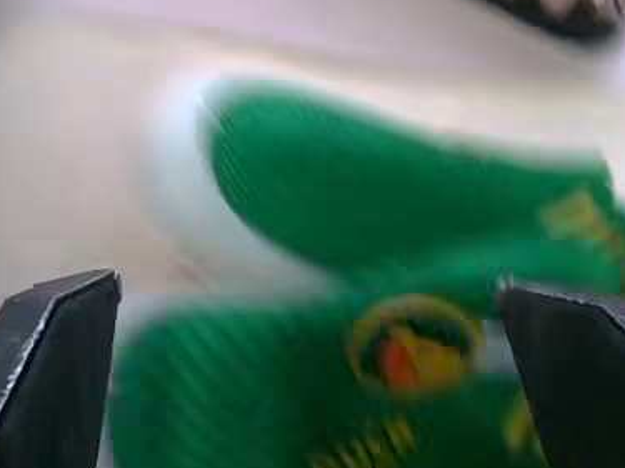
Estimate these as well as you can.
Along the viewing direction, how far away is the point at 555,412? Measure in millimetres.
About 88 millimetres
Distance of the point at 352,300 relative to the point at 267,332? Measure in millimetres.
About 19 millimetres
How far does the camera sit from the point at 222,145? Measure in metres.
About 0.173 metres
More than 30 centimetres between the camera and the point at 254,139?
No
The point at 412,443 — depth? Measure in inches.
About 4.8 inches
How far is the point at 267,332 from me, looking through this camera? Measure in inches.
About 4.9 inches
